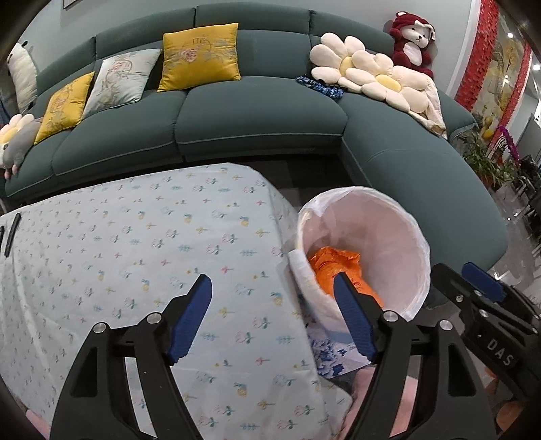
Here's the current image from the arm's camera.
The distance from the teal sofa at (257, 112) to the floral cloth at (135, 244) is 63 cm.
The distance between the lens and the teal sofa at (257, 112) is 71 cm.
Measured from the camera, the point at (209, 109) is 69 cm away.
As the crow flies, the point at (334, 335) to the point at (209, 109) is 80 cm.
